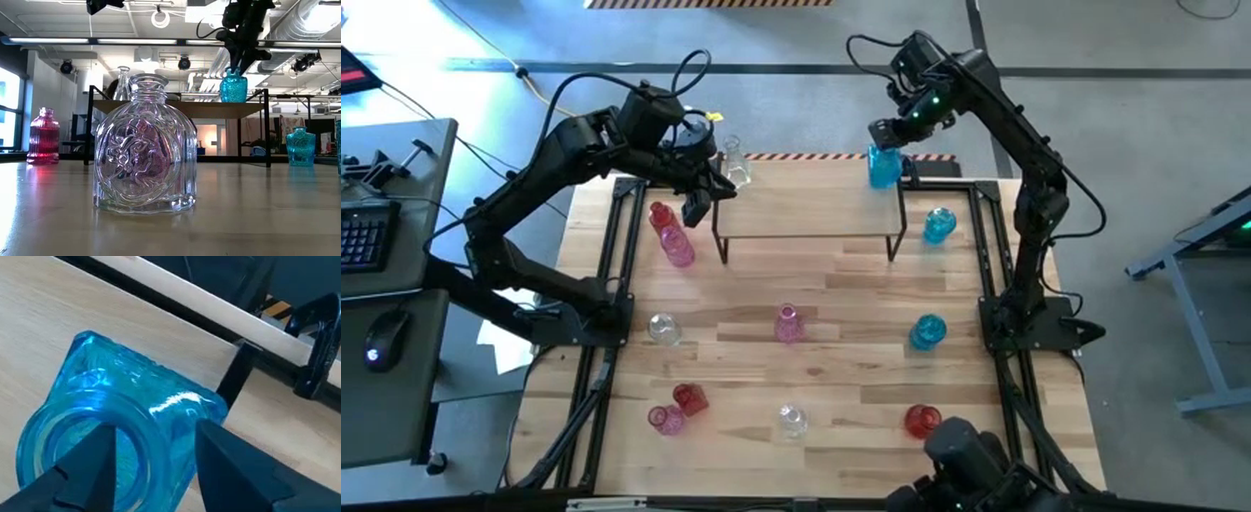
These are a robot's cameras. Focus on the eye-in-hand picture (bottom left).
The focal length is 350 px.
The real-world distance between the surface at x=314, y=273 and the surface at x=159, y=261 is approximately sixty-six centimetres.
The surface at x=159, y=261 is at a depth of seventy-two centimetres.
Seen from the camera, the surface at x=314, y=273 lies at a depth of one hundred seventeen centimetres.
Looking through the camera, the surface at x=336, y=436 is about thirty-seven centimetres away.
